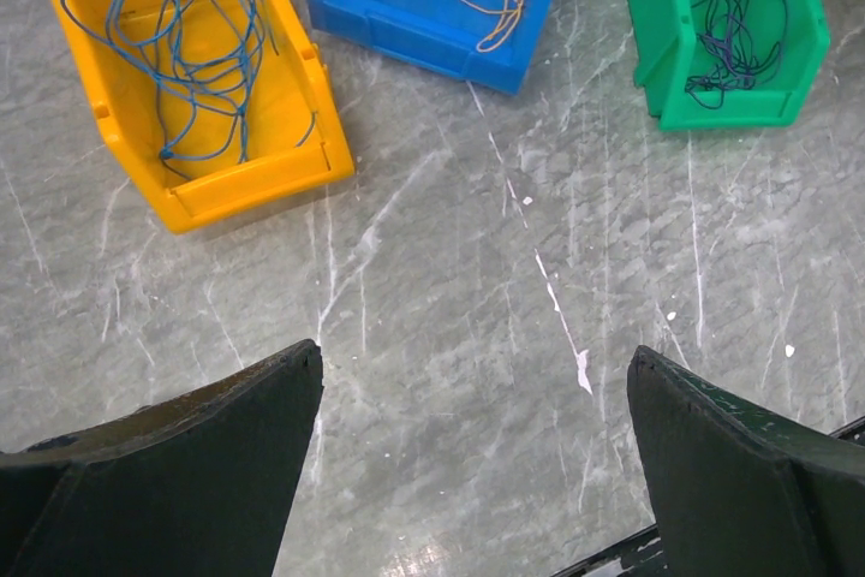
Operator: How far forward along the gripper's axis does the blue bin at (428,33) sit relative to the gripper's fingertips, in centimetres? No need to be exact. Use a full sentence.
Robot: The approach-axis offset between the TCP and the blue bin at (428,33) is 27 cm.
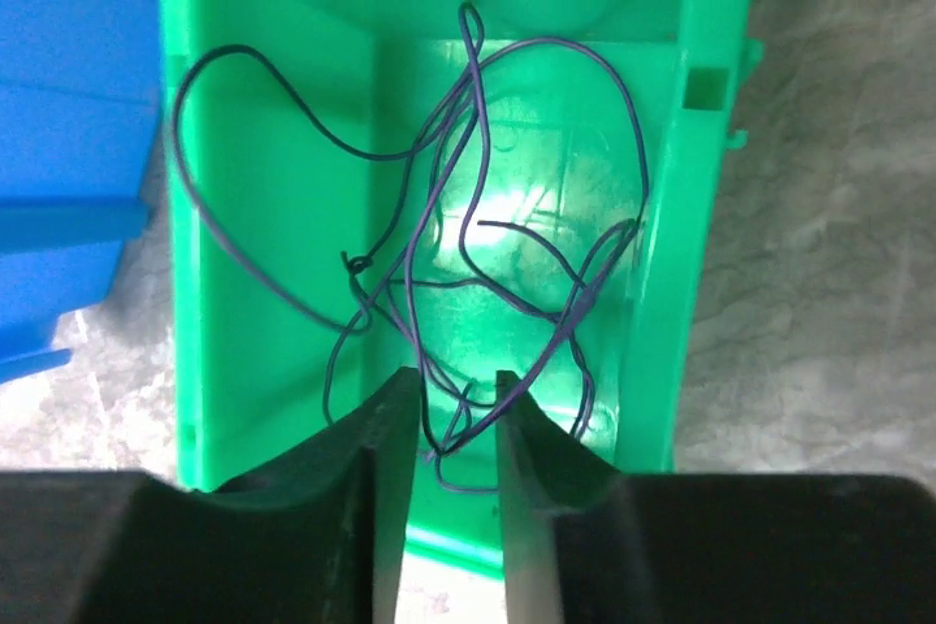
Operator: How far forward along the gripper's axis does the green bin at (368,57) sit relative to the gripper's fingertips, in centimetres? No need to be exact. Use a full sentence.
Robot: The approach-axis offset between the TCP and the green bin at (368,57) is 9 cm.
